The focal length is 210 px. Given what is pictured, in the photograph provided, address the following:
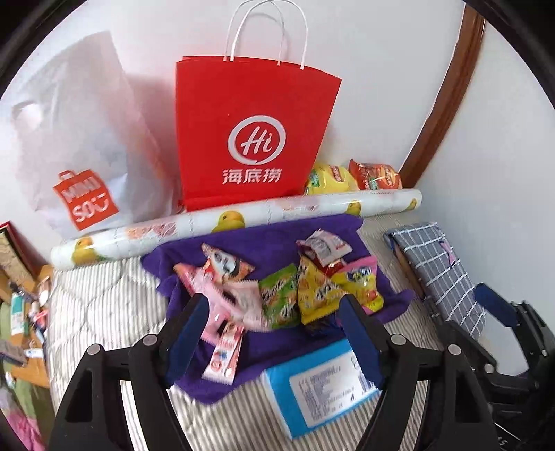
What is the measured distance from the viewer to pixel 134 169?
0.22 meters

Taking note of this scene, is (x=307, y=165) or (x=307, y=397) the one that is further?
(x=307, y=165)

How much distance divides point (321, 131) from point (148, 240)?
312 millimetres

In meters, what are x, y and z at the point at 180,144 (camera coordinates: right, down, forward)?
(-0.125, -0.129, 0.246)

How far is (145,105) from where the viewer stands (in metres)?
0.26

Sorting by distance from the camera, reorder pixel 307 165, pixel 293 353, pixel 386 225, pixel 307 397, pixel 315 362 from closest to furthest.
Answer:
pixel 307 397
pixel 315 362
pixel 293 353
pixel 307 165
pixel 386 225

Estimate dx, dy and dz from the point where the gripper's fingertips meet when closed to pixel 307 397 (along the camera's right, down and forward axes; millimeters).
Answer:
(35, 126, 44)

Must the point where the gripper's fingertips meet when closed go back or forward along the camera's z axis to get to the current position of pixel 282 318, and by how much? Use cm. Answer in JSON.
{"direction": "forward", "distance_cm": 11.2}

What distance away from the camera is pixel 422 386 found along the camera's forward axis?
0.764ft

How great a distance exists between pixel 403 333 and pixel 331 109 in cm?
39.0

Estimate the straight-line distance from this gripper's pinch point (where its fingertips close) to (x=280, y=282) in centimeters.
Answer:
14.0

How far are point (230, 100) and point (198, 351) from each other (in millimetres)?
311

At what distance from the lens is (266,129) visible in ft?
0.88

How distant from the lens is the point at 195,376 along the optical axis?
187mm

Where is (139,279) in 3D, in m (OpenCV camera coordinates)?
(-0.207, 0.059, 0.277)

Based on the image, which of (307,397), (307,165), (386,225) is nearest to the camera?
(307,397)

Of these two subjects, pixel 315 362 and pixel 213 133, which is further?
pixel 213 133

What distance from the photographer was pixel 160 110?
274 mm

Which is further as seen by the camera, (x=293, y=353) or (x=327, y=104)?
(x=327, y=104)

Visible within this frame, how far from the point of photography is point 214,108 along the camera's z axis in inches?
8.66

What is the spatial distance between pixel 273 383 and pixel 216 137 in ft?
0.99

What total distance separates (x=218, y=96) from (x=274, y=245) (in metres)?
0.24

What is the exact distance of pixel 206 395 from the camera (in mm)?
184

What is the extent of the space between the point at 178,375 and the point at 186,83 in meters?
0.27

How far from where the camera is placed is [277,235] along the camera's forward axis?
13.99 inches

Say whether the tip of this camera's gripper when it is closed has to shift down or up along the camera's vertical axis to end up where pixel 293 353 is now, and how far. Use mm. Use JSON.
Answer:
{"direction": "down", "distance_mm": 100}

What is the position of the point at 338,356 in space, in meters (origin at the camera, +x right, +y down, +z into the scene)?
(0.073, 0.130, 0.208)
